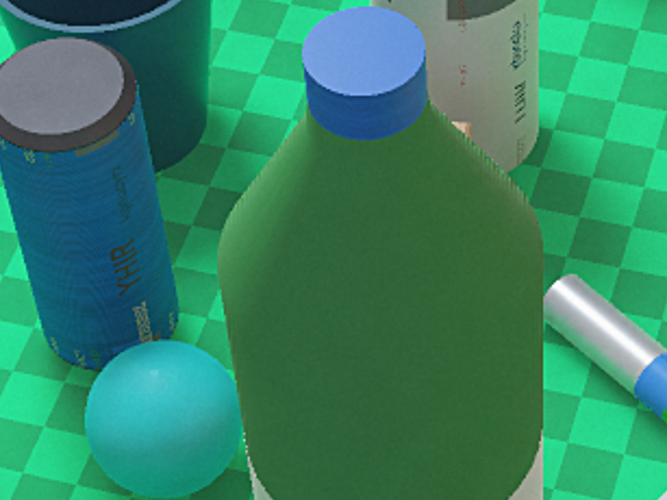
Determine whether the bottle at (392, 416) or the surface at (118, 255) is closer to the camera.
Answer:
The bottle at (392, 416).
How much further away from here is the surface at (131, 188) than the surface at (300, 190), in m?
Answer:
0.240 meters.
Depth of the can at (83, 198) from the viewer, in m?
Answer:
0.832 meters.
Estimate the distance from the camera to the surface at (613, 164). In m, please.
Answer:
0.963 meters.
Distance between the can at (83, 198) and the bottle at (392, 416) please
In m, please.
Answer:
0.238 meters.
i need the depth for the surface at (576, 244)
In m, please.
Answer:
0.938 meters.
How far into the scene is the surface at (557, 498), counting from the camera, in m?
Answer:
0.864 meters.
